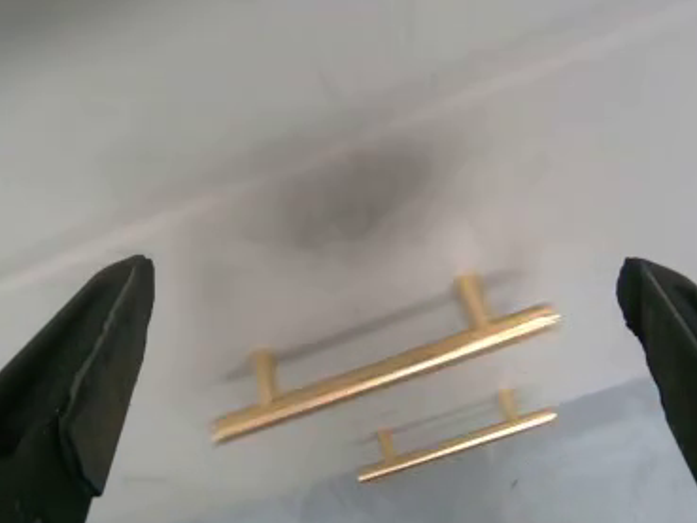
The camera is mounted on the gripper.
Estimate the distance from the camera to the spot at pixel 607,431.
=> 22.6 inches
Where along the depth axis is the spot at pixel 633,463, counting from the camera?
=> 22.1 inches
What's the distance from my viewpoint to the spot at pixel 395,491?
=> 24.3 inches
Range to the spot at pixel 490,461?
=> 23.5 inches
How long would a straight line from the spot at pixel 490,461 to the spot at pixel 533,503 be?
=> 2.1 inches
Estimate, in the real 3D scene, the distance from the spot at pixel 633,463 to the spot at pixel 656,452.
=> 0.9 inches
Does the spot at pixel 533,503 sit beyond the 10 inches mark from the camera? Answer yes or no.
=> yes
